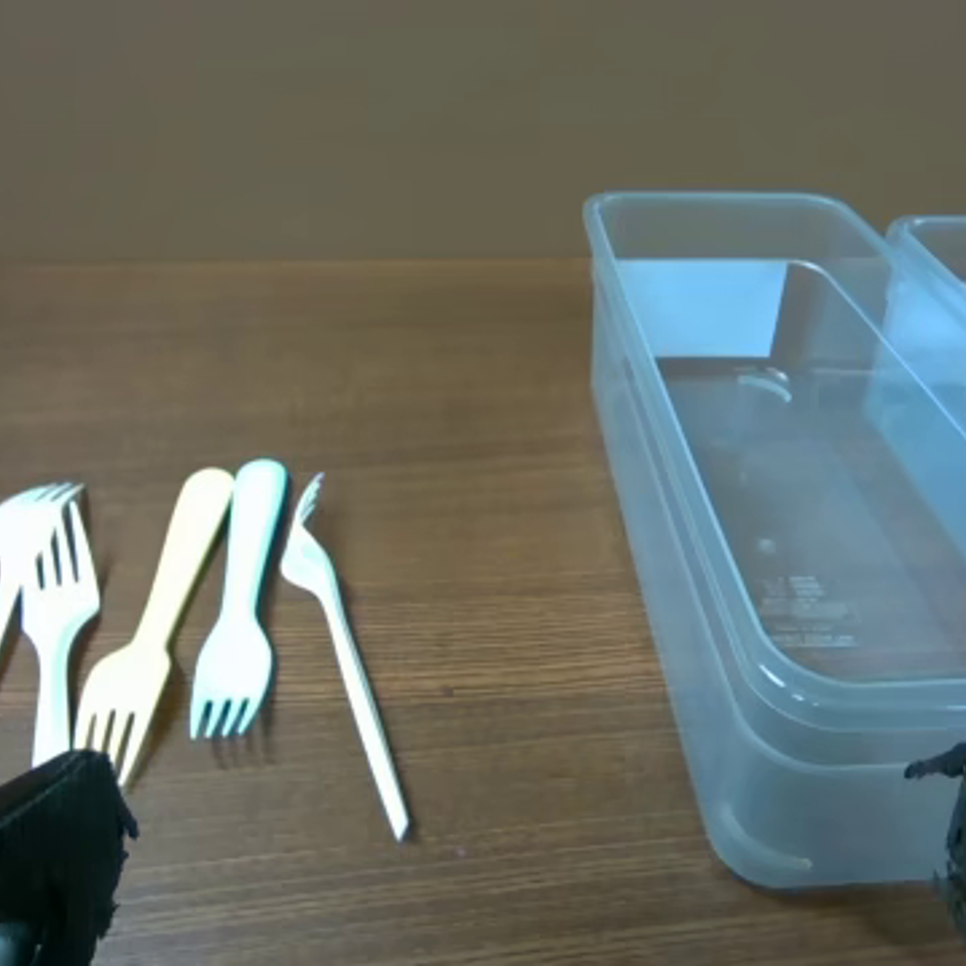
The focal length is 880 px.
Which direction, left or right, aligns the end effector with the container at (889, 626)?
right

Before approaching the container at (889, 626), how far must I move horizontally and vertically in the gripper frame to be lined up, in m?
right by 0.135 meters, down by 0.125 meters

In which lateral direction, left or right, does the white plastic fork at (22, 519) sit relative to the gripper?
left

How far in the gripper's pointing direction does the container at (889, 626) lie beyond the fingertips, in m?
~0.207 meters

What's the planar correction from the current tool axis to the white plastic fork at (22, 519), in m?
left by 0.210 meters, down by 0.095 meters

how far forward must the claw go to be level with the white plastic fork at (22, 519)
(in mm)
~238 millimeters

